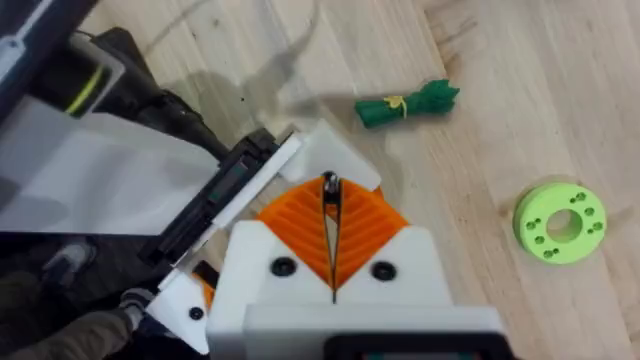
(1) Depth-wise, which is further back, point (74,310) or the lime-green disc at pixel (560,222)?
Solution: Point (74,310).
(2) Along the viewing direction, how far away is point (313,82)? A rough figure will do.
Solution: 15 inches.
(3) What distance is point (315,64) from the camera at? A rough figure will do.
Solution: 15 inches.
